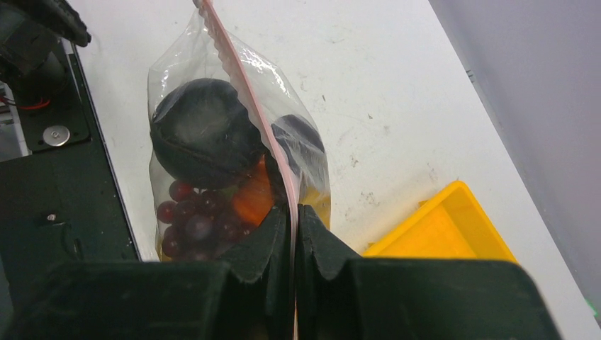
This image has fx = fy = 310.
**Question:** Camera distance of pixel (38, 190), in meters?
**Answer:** 0.379 meters.

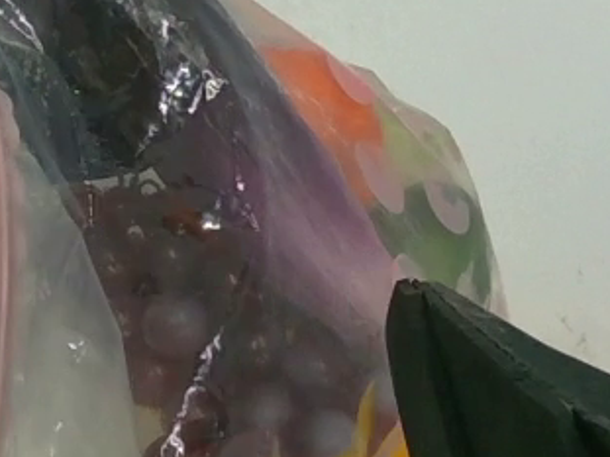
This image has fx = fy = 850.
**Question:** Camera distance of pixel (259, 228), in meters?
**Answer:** 0.216 meters.

